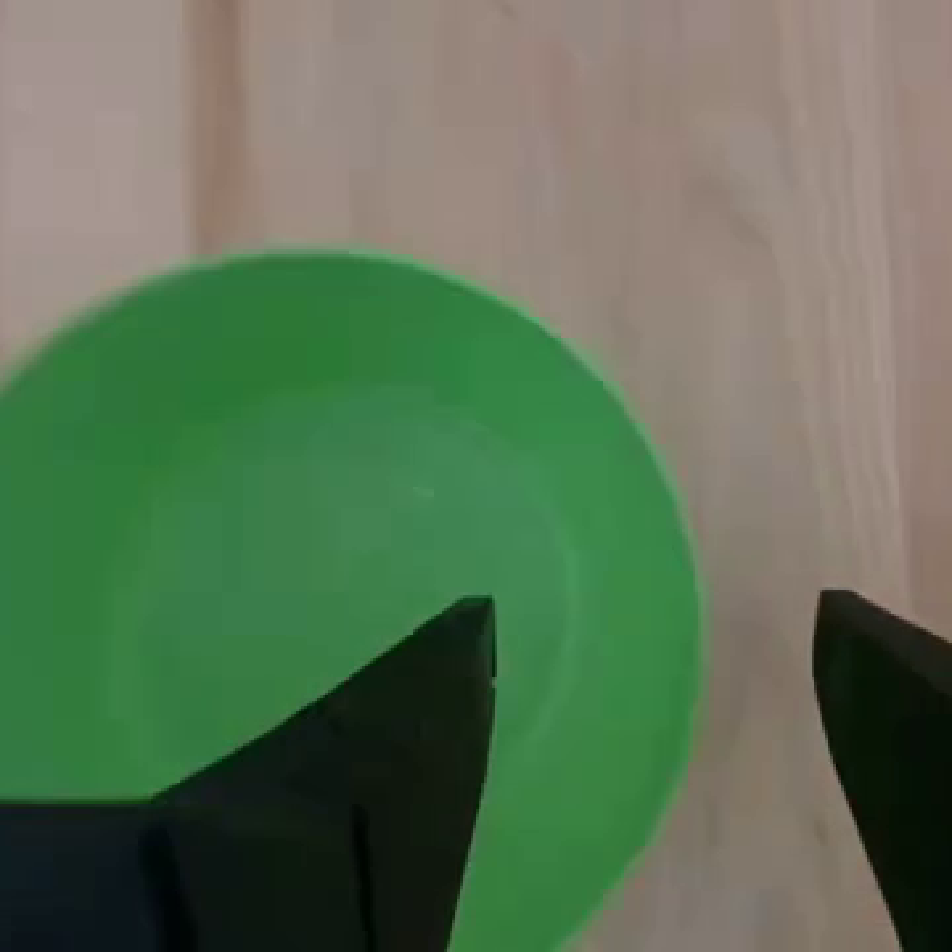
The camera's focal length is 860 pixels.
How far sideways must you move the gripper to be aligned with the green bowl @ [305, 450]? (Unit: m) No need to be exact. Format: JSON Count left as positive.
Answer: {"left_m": 0.06}
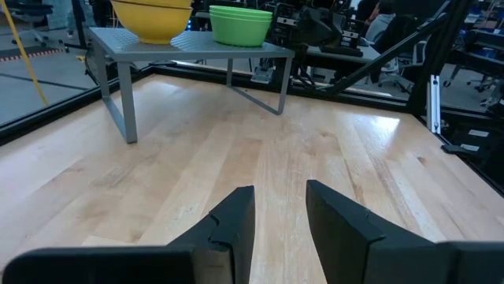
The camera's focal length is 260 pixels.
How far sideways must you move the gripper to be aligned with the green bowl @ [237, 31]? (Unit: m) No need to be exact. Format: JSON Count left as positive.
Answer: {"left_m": 0.04}
